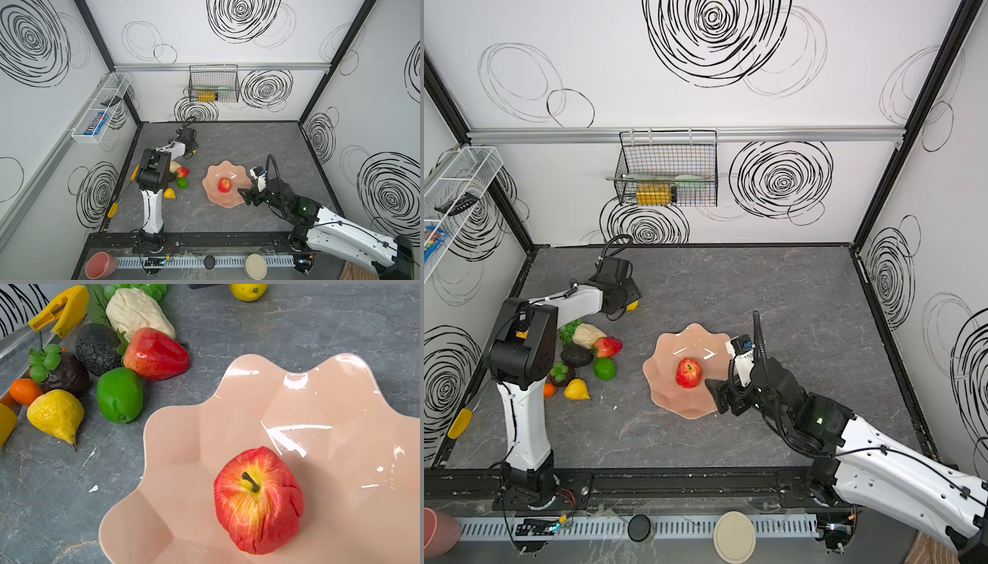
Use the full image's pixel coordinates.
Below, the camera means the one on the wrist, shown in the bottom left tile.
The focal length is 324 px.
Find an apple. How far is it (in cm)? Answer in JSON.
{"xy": [256, 501], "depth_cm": 21.7}
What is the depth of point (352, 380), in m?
0.266
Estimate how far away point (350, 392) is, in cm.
26.8
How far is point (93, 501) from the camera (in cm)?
34.2
